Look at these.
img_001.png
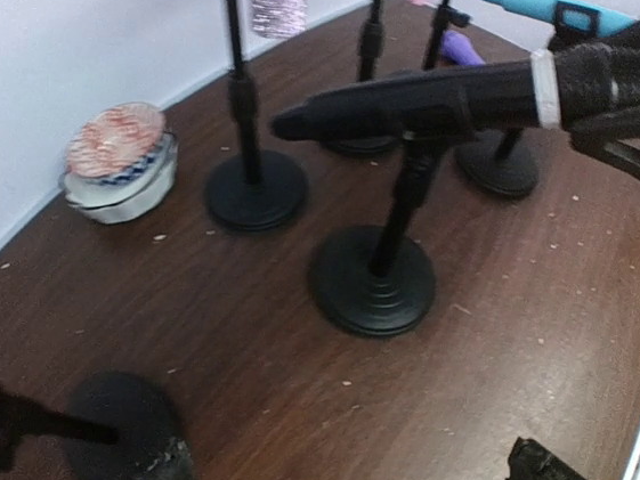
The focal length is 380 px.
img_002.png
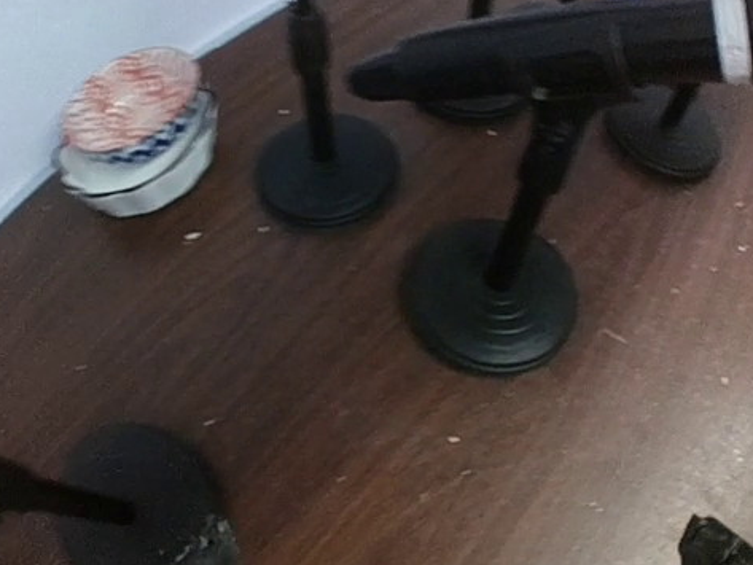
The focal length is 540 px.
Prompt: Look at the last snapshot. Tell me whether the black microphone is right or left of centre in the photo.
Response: right

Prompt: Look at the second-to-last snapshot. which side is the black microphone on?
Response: right

